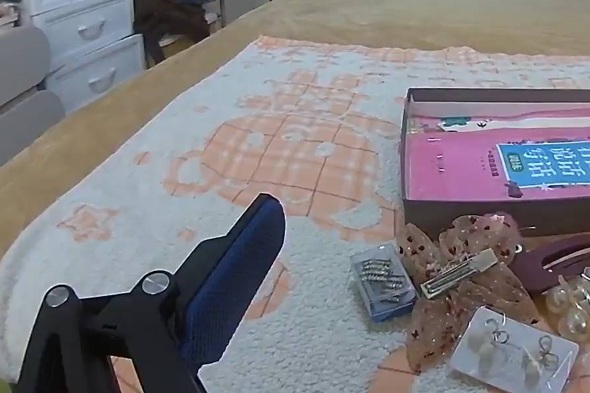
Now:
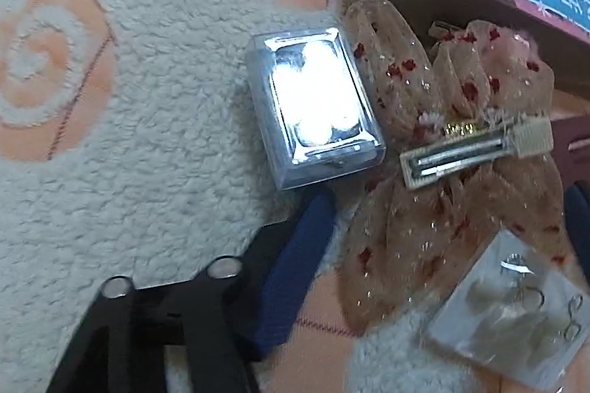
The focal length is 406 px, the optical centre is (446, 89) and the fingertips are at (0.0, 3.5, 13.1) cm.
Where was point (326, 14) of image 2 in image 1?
[394, 240]
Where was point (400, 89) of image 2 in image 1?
[417, 259]
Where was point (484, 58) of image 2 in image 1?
[462, 233]
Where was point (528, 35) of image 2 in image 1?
[502, 212]
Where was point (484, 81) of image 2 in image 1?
[460, 243]
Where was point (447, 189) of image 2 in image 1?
[448, 295]
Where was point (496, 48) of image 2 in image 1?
[474, 226]
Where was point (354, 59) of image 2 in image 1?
[398, 255]
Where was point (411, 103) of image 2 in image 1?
[423, 263]
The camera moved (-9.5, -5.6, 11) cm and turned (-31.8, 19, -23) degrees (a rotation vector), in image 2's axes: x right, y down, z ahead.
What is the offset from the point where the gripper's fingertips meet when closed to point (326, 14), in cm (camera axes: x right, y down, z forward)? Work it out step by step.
In image 1: (394, 240)
Lens distortion: small
Corrected for the turn = (394, 240) rotated by (31.8, -19, 23) degrees = (235, -50)
Disparity in x = 235 − 326 = -91 px
Pixels from centre = 235 − 446 = -211 px
Depth = (focal length × move right − pixels from centre × move ahead) ÷ disparity = (406 × (-9.5) − (-211) × 11) ÷ (-91) = (-3857 − (-2321)) ÷ (-91) = -1536 ÷ (-91) = 16.9 cm
Right of the camera ≈ -5.2 cm
Down from the camera ≈ -3.3 cm
Offset = (right, down, depth) − fingertips = (-5.2, -3.3, 16.9) − (0.0, 3.5, 13.1) = (-5.2, -6.8, 3.8) cm
Would the fingertips close on that exact spot? no
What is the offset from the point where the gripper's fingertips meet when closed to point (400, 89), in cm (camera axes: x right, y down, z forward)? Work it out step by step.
In image 1: (417, 259)
Lens distortion: small
Corrected for the turn = (417, 259) rotated by (31.8, -19, 23) degrees = (257, -22)
Disparity in x = 257 − 400 = -143 px
Pixels from centre = 257 − 446 = -189 px
Depth = (focal length × move right − pixels from centre × move ahead) ÷ disparity = (406 × (-9.5) − (-189) × 11) ÷ (-143) = (-3857 − (-2079)) ÷ (-143) = -1778 ÷ (-143) = 12.4 cm
Right of the camera = (x − centre x) × depth ÷ focal length = (400 − 446) × 12.4 ÷ 406 = -1.4 cm
Down from the camera = (y − centre y) × depth ÷ focal length = (89 − 89) × 12.4 ÷ 406 = 0.0 cm
Offset = (right, down, depth) − fingertips = (-1.4, 0.0, 12.4) − (0.0, 3.5, 13.1) = (-1.4, -3.5, -0.7) cm
Would the fingertips close on that exact spot? no
